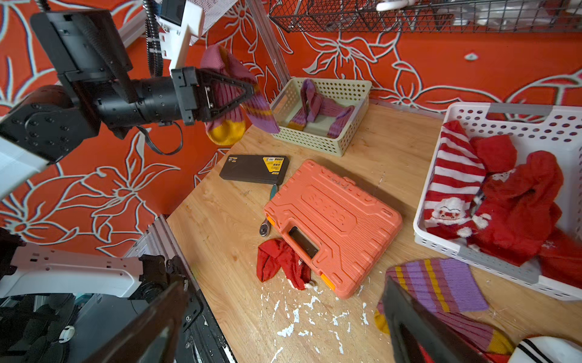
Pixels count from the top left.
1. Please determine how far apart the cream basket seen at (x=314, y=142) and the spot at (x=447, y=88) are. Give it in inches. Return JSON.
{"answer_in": 13.4}
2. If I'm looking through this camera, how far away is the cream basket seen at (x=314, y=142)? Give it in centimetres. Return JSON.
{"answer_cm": 59.2}
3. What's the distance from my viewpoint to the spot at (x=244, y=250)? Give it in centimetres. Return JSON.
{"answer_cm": 55.1}
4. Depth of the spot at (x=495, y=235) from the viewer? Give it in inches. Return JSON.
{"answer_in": 13.2}
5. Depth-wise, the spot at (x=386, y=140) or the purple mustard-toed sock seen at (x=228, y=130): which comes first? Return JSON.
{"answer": "purple mustard-toed sock seen at (x=228, y=130)"}
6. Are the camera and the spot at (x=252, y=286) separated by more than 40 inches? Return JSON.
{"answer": false}
